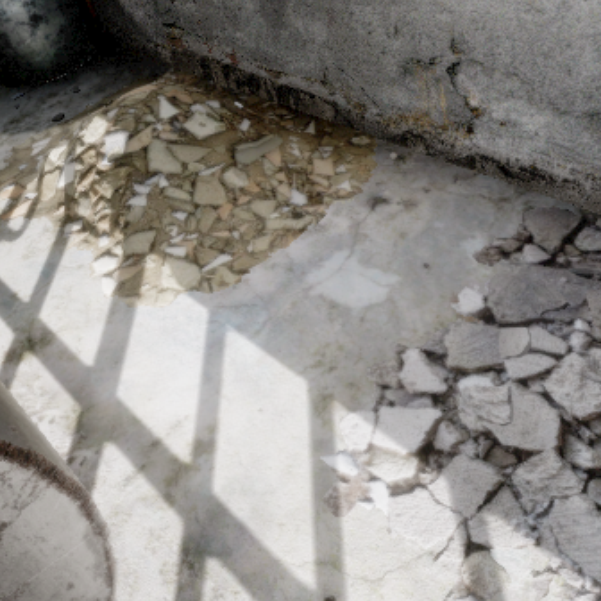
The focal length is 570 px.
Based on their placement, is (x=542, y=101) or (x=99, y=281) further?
(x=99, y=281)

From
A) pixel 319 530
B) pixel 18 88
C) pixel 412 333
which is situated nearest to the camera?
pixel 319 530

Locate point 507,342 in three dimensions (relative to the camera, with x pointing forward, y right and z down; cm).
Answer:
(479, 165, 31)

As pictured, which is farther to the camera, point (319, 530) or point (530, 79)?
point (530, 79)

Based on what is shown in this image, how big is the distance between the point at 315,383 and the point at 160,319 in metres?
1.72

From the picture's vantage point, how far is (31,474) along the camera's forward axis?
6.97 feet

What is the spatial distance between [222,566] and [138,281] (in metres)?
2.96

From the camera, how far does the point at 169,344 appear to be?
533cm

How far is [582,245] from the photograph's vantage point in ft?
17.8

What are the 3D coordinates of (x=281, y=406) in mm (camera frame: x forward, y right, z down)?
(4756, -169, 837)

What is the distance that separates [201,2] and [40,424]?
5900mm

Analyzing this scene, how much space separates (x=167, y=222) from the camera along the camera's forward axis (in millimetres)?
6144

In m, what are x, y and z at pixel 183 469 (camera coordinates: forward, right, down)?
(4.52, -0.92, 1.28)

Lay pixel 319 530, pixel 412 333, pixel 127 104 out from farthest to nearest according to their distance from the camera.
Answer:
pixel 127 104 → pixel 412 333 → pixel 319 530

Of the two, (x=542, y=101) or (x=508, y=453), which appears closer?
(x=508, y=453)

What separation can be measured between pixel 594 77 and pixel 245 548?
15.1 ft

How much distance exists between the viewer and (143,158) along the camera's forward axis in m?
6.43

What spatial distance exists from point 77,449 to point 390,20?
5.05 metres

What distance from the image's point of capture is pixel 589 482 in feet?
13.3

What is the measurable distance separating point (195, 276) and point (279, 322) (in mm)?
1119

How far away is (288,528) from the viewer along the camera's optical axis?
4.14 m

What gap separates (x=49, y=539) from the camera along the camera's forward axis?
236cm

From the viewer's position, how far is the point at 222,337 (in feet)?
17.4
